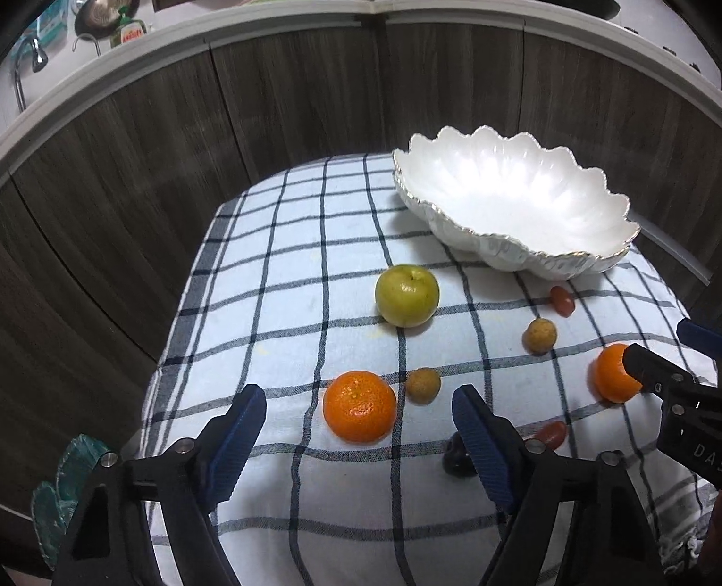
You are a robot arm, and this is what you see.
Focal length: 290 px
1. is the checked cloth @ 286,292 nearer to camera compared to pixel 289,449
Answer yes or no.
No
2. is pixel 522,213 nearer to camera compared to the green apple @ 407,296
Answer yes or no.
No
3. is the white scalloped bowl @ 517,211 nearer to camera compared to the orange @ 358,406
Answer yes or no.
No
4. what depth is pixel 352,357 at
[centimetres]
Estimated at 20.9cm.
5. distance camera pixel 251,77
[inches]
Roughly 16.2in.
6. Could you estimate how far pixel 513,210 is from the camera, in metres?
Somewhere near 0.309m.
